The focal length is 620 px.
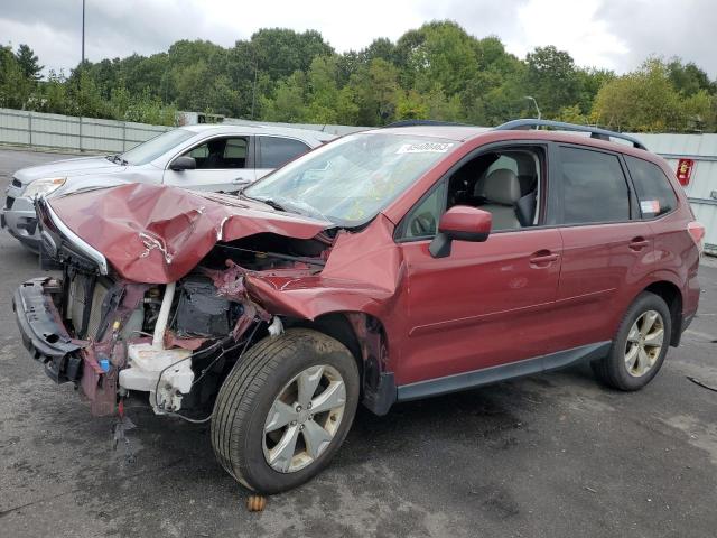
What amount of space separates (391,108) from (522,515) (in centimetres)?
7078

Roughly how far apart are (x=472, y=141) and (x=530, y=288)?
3.04 feet

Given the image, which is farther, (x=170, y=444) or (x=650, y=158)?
(x=650, y=158)

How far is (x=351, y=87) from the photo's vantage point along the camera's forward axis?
243ft

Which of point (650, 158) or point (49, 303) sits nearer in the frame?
point (49, 303)

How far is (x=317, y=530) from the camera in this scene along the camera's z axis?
2734 millimetres

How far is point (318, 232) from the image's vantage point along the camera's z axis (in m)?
3.11

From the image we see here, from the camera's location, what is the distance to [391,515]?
289cm

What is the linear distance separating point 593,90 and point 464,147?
84.0 meters

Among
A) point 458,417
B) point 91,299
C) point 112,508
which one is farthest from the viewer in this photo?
point 458,417

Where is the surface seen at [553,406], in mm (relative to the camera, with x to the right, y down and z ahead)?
(1366, 959, 4363)

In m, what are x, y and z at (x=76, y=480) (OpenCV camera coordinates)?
(-1.33, 1.00, 2.95)

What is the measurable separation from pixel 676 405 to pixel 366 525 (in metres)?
2.92

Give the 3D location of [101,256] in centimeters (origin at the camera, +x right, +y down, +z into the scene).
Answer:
(-117, -6, 285)

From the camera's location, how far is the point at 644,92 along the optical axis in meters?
47.8

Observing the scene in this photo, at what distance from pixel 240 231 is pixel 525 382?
2.84m

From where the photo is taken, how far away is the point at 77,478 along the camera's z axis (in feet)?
9.75

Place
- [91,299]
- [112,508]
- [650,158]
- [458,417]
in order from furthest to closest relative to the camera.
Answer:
1. [650,158]
2. [458,417]
3. [91,299]
4. [112,508]

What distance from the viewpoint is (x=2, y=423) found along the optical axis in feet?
11.3

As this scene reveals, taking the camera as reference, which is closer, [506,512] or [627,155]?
[506,512]

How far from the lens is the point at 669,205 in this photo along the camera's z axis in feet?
15.6

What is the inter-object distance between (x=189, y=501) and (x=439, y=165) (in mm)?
2115

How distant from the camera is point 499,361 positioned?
12.2ft
